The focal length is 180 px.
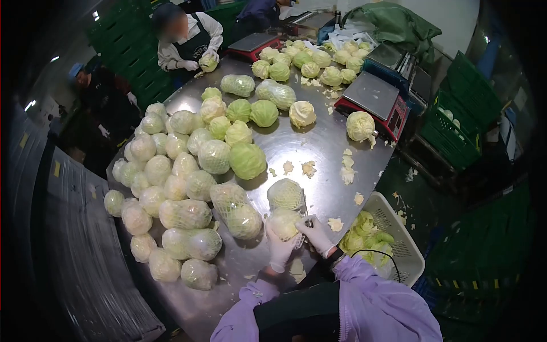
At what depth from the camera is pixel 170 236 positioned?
1.583 ft

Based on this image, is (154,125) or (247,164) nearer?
(247,164)

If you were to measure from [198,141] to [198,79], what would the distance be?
2.238ft

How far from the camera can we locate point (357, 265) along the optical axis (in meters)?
0.362

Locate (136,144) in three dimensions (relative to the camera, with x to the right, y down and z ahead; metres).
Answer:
(-0.585, -0.101, 0.560)

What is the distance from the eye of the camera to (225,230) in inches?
23.17

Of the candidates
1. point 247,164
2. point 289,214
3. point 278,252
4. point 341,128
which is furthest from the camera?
point 341,128

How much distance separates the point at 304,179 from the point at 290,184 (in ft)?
0.440

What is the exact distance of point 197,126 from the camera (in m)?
0.714

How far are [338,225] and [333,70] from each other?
72.6 centimetres

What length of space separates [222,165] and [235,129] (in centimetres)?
14.5

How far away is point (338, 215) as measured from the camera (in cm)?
56.9

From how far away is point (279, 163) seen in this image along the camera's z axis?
67.5 centimetres

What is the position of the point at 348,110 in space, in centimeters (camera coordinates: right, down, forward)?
(33.8, -26.9, 73.2)

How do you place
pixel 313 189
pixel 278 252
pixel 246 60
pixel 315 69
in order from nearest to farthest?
pixel 278 252
pixel 313 189
pixel 315 69
pixel 246 60

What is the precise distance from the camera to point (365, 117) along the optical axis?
0.583m

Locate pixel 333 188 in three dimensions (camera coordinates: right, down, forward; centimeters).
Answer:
(21.2, 7.3, 61.3)

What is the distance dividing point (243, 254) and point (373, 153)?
2.095ft

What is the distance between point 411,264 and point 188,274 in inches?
43.15

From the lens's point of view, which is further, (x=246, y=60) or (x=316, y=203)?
(x=246, y=60)

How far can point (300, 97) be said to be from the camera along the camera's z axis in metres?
0.846

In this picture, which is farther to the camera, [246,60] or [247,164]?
[246,60]

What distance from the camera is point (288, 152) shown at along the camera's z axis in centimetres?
69.1
